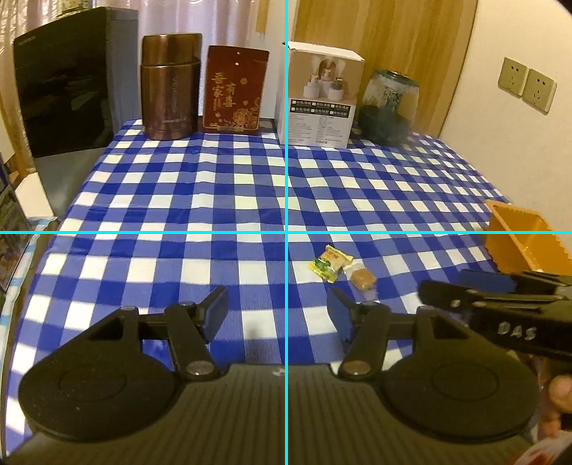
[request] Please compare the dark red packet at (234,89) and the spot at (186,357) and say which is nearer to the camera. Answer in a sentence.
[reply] Between the dark red packet at (234,89) and the spot at (186,357), the one more in the foreground is the spot at (186,357).
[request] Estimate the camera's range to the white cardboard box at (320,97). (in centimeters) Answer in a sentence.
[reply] Measured from the camera, the white cardboard box at (320,97) is 42.3cm away.
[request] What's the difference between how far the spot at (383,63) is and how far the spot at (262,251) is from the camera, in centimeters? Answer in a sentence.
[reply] The distance from the camera to the spot at (383,63) exceeds that to the spot at (262,251) by 23.9cm.
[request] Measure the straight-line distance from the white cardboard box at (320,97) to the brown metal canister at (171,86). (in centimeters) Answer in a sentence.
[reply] The direct distance between the white cardboard box at (320,97) and the brown metal canister at (171,86) works out to 25.8cm.
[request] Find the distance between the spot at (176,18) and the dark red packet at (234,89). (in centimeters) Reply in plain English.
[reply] Straight-line distance, the spot at (176,18) to the dark red packet at (234,89): 101.4cm.
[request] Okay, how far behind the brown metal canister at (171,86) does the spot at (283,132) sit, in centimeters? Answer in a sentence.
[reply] Compared with the brown metal canister at (171,86), the spot at (283,132) is farther from the lens by 8.5cm.
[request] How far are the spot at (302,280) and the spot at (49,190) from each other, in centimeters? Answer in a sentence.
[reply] As the crow flies, the spot at (302,280) to the spot at (49,190) is 83.4cm.
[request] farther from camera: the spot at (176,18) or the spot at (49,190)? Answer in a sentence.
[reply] In this photo, of the spot at (176,18) and the spot at (49,190), the more distant one is the spot at (176,18).
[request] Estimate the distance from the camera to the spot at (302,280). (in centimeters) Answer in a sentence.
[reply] The distance from the camera to the spot at (302,280) is 25.7cm.
